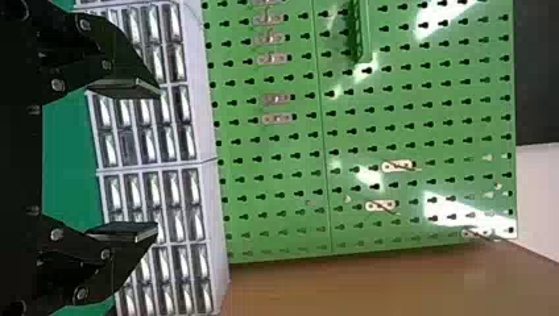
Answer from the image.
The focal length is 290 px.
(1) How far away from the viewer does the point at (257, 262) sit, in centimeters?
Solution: 82.2 centimeters
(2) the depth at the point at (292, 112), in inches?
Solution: 28.8 inches
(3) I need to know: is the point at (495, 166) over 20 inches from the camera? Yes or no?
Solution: yes
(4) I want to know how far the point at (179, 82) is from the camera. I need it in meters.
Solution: 0.576 meters
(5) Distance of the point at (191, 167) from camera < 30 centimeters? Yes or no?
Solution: no
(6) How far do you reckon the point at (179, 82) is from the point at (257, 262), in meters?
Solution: 0.536 meters
